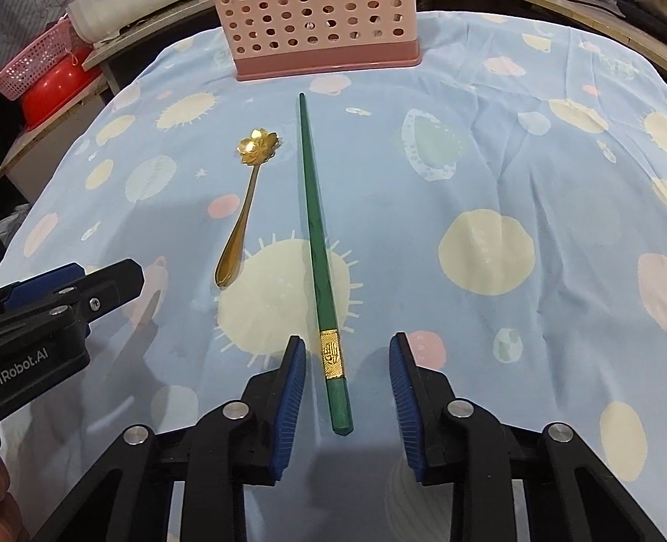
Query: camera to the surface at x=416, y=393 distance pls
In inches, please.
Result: 3 inches
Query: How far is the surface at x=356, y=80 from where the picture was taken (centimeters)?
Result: 25 centimeters
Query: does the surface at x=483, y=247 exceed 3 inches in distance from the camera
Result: yes
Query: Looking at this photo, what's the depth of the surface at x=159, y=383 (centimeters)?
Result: 13 centimeters
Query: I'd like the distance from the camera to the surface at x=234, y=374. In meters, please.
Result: 0.13 meters
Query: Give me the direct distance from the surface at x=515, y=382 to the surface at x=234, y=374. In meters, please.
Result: 0.11 meters
